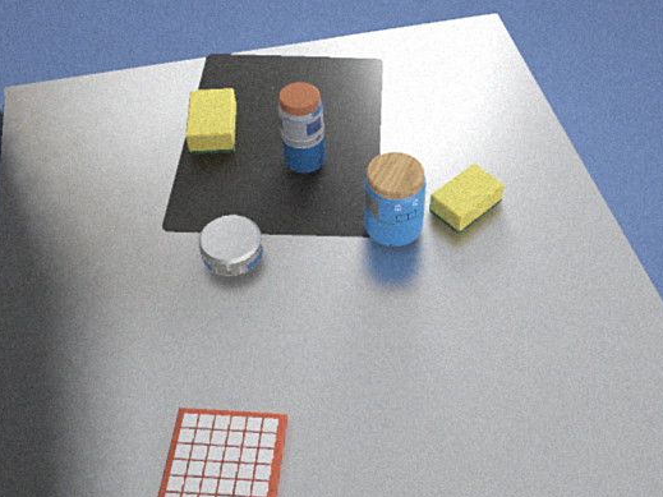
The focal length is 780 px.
How much is the distance from the surface at 331,228 to the surface at 414,182?
0.162 m
Quick one: the surface at 658,113 nearer the lens than the jar near 302,127?
no
what depth is the can near 230,245 at
1.068 m
So how far away from us is the sponge near 211,122 in this picture?
1.212 m
